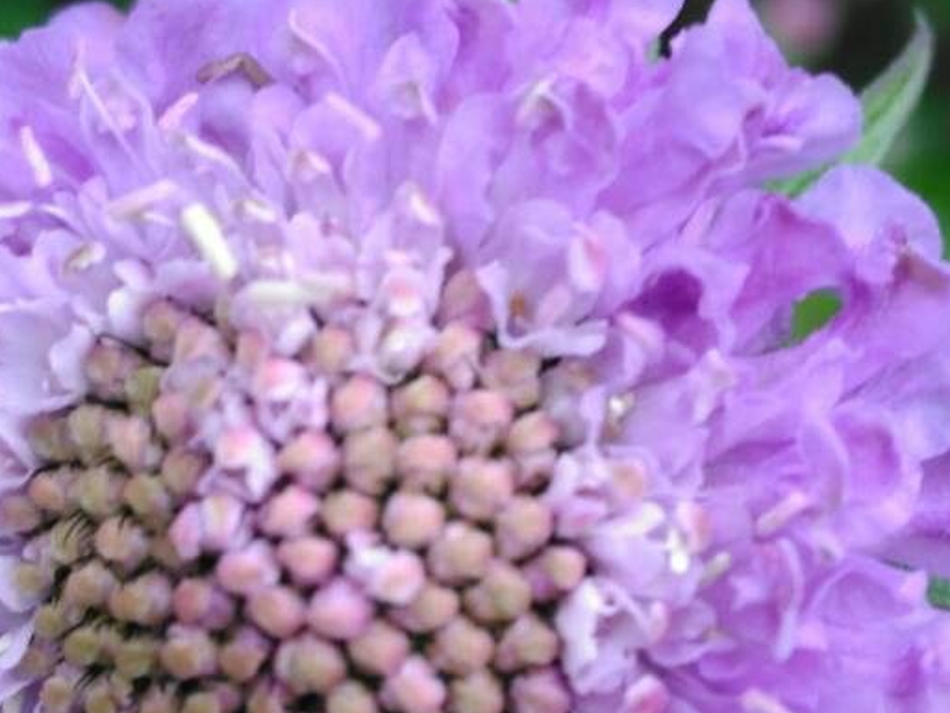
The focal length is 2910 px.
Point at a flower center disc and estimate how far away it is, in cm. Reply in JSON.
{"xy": [302, 582], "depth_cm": 12.2}
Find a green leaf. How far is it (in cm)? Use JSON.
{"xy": [882, 108], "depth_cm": 14.1}
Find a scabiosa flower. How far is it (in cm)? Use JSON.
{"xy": [380, 539], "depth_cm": 12.3}
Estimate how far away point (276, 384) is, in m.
0.121
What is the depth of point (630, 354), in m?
0.121
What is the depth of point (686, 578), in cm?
12.0
